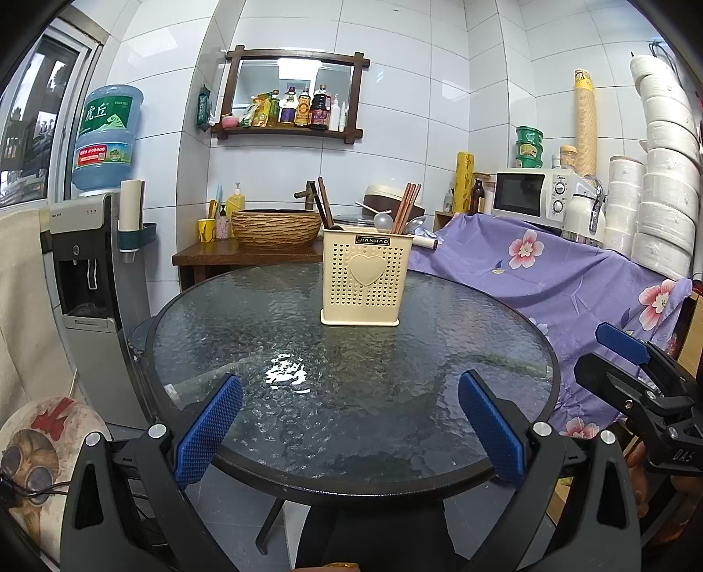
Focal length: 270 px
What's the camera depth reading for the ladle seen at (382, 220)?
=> About 46.7 cm.
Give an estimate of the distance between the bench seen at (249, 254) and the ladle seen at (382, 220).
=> About 61.1 cm.
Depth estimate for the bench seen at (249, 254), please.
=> About 91.0 cm.
